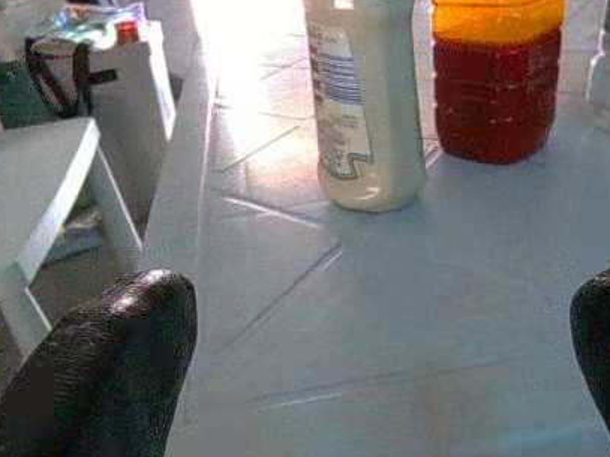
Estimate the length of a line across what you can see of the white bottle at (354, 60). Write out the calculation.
Physical span: about 4.7 cm
Endpoints: (309, 64), (414, 57)
Span in the image = sqrt((414 - 309)^2 + (64 - 57)^2) = 105 px
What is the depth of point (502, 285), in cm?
23.3
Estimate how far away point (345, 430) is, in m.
0.186
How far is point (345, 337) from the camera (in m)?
0.219
